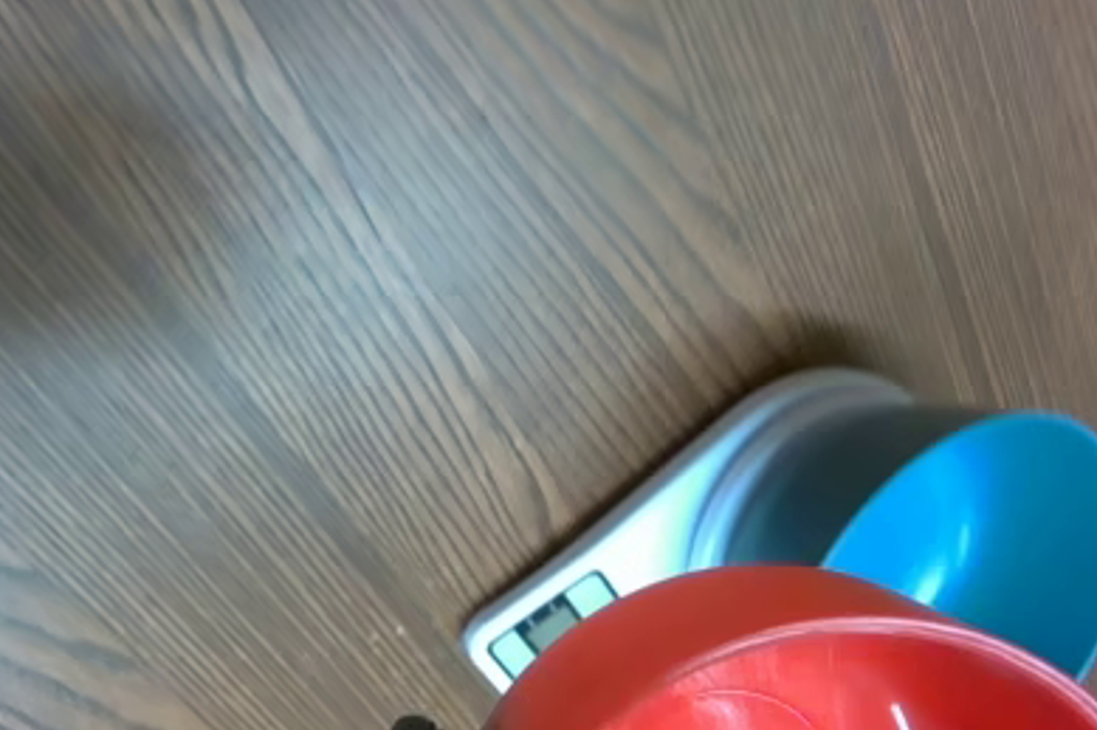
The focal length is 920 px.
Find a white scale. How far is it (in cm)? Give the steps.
Position in the image: (658, 539)
Endpoints: (488, 676), (865, 376)
Apparent span = sqrt((865 - 488)^2 + (676 - 376)^2) = 482 px
True span: about 19.9 cm
Distance from the camera = focal length * true span / apparent span = 920 * 19.9 / 482 = 38.0 cm
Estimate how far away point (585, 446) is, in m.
0.368
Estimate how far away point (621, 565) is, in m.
0.365
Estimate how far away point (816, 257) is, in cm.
38.1
